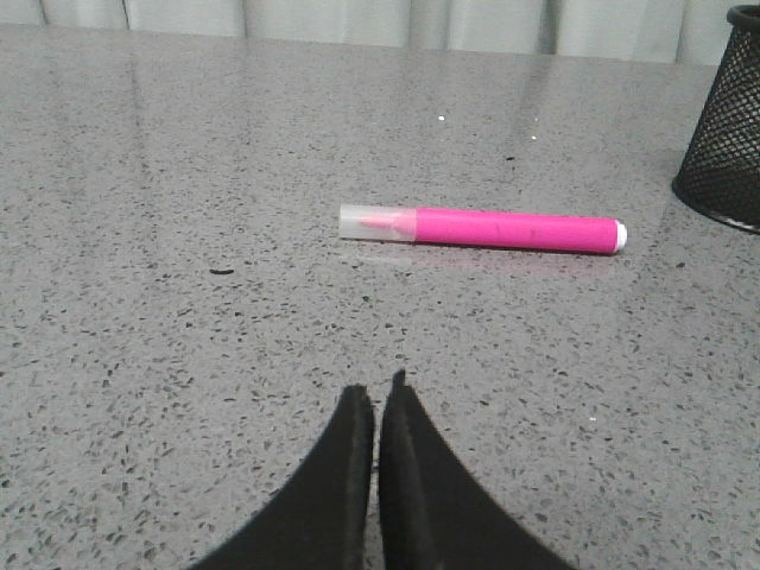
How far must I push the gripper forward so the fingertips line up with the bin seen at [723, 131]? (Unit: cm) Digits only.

19.7

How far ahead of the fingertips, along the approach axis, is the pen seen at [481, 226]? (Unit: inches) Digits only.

6.1

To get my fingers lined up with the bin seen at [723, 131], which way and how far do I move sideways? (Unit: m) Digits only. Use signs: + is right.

0.173

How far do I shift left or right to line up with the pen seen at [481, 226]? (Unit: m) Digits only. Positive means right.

0.048

